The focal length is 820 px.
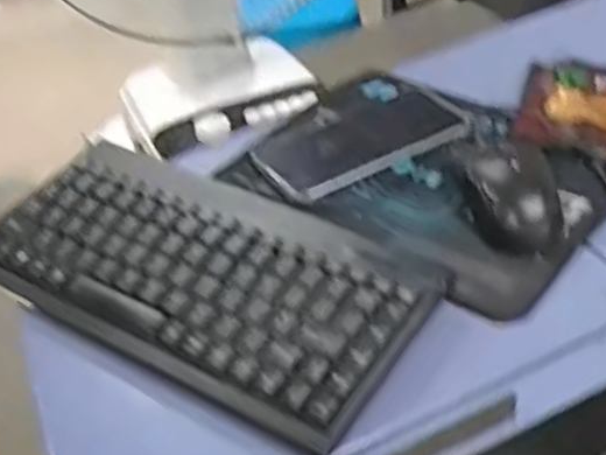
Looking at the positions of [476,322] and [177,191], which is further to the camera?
[177,191]

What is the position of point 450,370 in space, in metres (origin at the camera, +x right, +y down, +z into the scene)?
(0.082, 0.080, 0.458)

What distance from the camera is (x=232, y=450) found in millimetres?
422

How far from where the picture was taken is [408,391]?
44.4 centimetres

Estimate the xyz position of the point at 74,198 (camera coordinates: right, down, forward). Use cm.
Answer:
(-15.7, -2.0, 56.2)

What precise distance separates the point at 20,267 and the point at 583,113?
1.402ft

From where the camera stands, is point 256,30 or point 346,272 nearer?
point 346,272

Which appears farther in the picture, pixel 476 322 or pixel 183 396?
pixel 476 322

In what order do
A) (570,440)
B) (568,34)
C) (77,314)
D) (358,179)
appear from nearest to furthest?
(570,440) < (77,314) < (358,179) < (568,34)

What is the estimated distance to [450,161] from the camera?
0.611m

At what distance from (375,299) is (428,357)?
0.044m

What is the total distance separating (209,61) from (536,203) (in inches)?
26.37

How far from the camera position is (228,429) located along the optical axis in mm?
428

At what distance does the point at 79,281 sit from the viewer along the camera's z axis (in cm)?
50.5

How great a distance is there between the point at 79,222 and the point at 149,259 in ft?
0.211

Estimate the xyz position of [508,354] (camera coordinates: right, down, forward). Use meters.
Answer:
(0.117, 0.072, 0.470)

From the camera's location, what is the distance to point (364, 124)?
2.084 feet

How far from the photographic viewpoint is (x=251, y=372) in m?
0.441

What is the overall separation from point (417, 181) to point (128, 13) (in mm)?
997

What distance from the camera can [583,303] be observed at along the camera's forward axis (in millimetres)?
496

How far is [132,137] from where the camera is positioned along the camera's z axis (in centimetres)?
118.6

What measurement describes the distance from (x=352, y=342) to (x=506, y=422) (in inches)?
3.62

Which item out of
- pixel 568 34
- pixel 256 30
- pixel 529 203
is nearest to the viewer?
pixel 529 203
